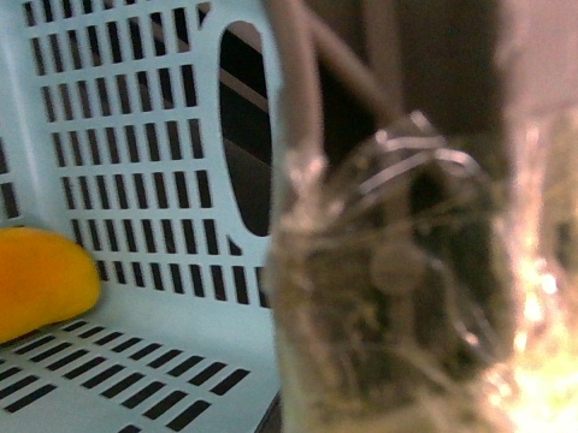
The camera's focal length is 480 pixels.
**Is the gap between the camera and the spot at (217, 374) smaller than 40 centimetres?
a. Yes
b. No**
a.

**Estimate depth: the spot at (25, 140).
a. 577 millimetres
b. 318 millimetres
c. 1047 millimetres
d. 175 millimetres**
b.

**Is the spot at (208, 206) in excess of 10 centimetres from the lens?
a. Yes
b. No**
a.

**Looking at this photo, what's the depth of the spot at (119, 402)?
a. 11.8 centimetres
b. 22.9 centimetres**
b.

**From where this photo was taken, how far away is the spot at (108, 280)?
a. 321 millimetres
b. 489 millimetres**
a.

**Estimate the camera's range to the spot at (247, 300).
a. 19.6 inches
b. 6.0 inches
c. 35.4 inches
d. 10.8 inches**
d.

